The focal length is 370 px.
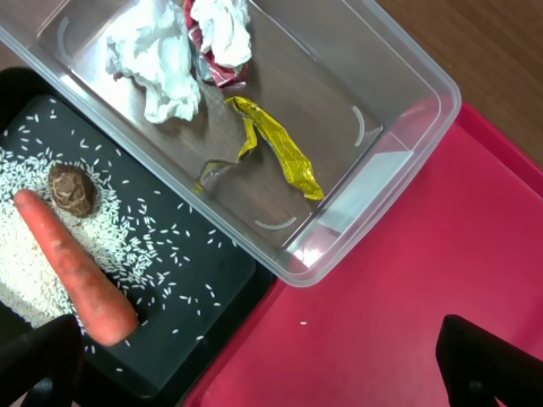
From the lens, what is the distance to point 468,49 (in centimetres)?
37.2

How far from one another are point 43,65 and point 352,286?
30.7 centimetres

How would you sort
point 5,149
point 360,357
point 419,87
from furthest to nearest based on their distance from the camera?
point 360,357, point 5,149, point 419,87

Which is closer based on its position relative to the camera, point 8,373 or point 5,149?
point 8,373

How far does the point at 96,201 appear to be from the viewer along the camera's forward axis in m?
0.32

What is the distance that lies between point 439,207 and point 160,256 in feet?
0.89

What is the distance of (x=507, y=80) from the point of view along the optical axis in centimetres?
37.8

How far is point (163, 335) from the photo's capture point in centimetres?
33.0

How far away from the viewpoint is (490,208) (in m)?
0.37

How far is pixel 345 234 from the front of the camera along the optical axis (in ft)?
0.84

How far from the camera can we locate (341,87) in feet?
1.15

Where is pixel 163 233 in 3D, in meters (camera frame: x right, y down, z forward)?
(-0.097, 0.027, 0.328)

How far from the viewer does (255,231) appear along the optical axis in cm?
34.2

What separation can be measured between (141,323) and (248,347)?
9.9 cm

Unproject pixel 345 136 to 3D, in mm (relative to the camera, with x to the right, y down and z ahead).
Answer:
(71, -64, 353)

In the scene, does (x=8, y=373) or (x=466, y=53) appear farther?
(x=466, y=53)

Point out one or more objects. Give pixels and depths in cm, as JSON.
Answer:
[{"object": "orange carrot", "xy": [76, 271], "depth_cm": 29.3}, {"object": "yellow wrapper", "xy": [279, 147], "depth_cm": 29.9}, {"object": "red-silver wrapper", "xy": [230, 76], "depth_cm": 30.4}]

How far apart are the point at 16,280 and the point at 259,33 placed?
0.31 m
